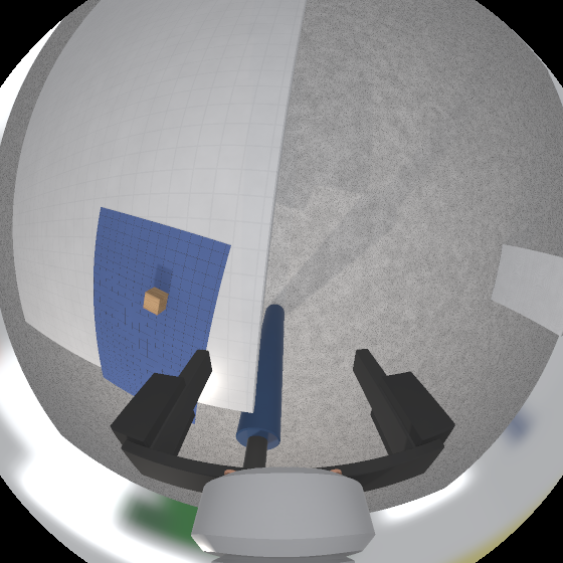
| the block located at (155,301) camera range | 10.2 inches |
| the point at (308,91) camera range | 28.3 inches |
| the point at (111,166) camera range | 9.2 inches |
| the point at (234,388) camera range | 12.8 inches |
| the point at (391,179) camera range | 32.2 inches |
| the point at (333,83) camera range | 27.5 inches |
